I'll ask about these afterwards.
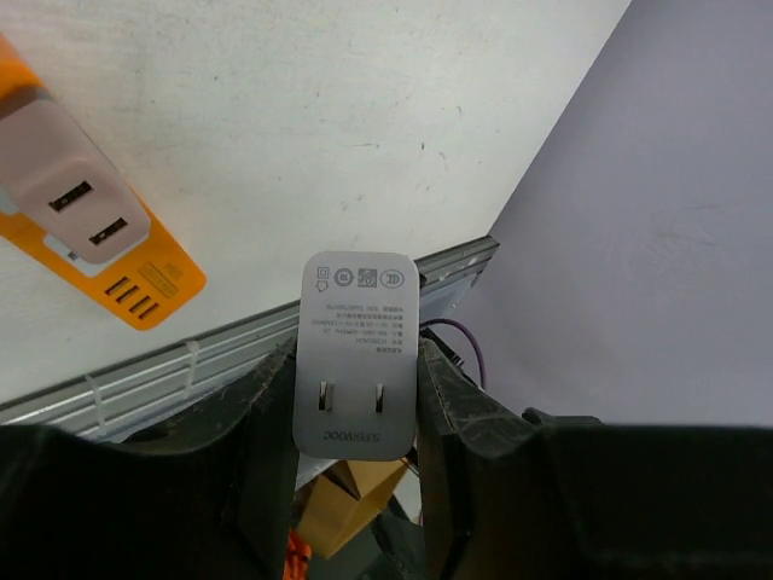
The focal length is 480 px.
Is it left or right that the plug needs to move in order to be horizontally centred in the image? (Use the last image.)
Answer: right
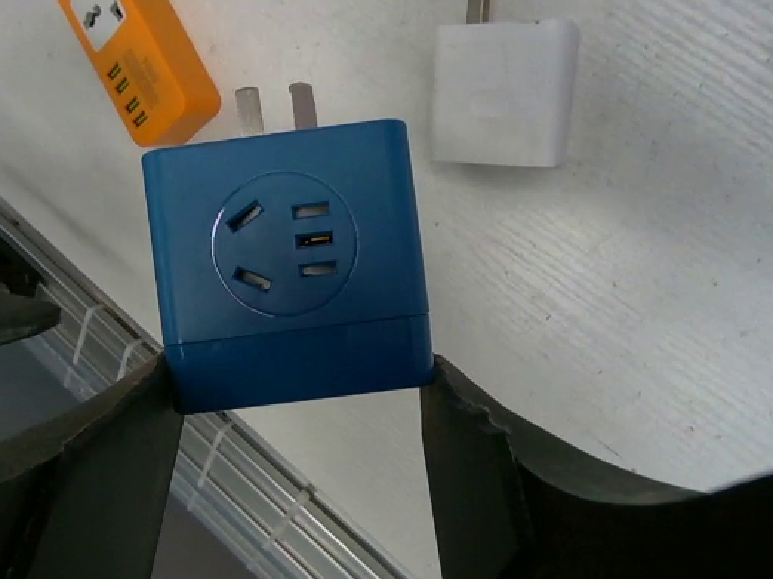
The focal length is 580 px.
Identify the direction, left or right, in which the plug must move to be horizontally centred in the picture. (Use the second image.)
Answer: left
